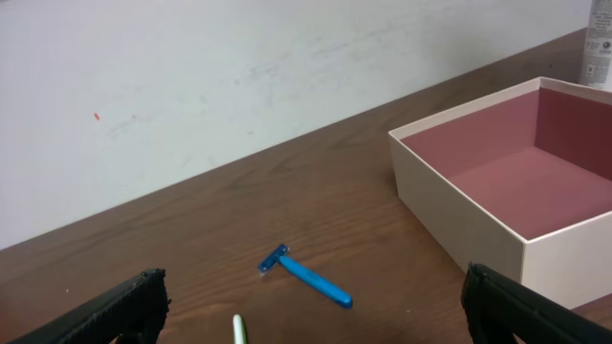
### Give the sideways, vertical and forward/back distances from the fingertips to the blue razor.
right by 1.0cm / down by 15.2cm / forward by 14.9cm

